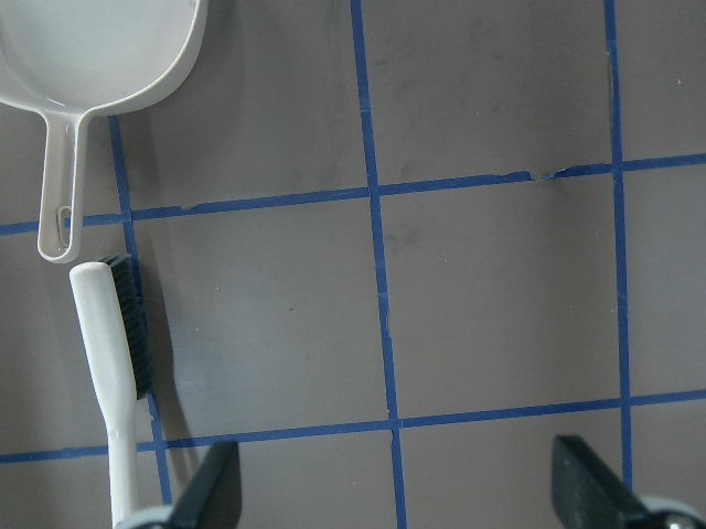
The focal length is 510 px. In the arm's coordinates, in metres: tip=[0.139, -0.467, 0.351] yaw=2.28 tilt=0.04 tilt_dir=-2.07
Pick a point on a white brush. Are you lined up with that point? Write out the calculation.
White brush: pixel (105, 363)
Where the gripper would land: (374, 303)
Gap right in the image ≈ -0.245 m
Gap up in the image ≈ -0.043 m
Image right, in the arm's axes = (cos(yaw), sin(yaw)) = (cos(2.28), sin(2.28)) = (-0.651, 0.759)
Image up, in the arm's axes = (-sin(yaw), cos(yaw)) = (-0.759, -0.651)
Move = gap right × image right + gap up × image up = -0.245 × (-0.651, 0.759) + (-0.043) × (-0.759, -0.651) = (0.192, -0.158) m
New position = tip + move = (0.139, -0.467) + (0.192, -0.158) = (0.331, -0.625) m
Distance to move = √(0.192² + (-0.158)²) = 0.249 m
Lined up (within 0.02 m)? 0.249 ≥ 0.02, so no
